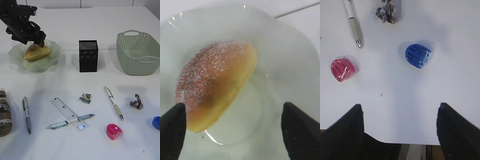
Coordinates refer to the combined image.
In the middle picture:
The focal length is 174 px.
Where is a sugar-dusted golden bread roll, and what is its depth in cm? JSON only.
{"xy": [216, 84], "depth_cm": 16.5}
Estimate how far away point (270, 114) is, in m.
0.22
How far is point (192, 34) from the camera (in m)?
0.20
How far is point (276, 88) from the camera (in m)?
0.22
